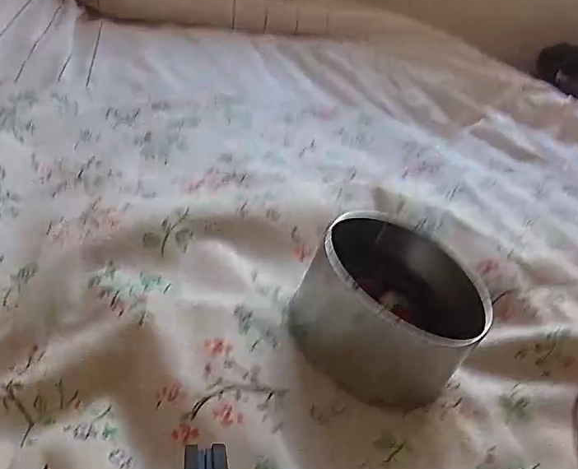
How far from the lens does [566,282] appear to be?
34.3 centimetres

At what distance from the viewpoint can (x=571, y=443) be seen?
236 mm

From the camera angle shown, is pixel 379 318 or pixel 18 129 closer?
pixel 379 318

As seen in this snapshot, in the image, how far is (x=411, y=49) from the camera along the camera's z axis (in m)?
0.845

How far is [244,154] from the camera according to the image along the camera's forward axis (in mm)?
422

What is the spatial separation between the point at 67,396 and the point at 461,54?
2.920 feet

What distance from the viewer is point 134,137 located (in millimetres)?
413

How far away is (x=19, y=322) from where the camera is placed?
0.219 m

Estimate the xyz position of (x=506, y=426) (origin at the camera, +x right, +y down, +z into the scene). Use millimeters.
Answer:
(120, 94, 239)

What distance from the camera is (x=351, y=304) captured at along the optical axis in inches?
8.88

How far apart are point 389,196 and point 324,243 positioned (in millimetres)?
141

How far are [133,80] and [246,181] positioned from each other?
0.303 m

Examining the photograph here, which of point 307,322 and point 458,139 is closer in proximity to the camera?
point 307,322

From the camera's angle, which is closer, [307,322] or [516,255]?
[307,322]

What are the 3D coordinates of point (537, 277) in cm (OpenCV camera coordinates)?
(18.0, 2.3, 33.5)

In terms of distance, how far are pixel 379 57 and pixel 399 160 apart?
373 millimetres

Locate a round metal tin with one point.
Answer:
(391, 310)

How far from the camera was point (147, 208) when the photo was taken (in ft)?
0.945
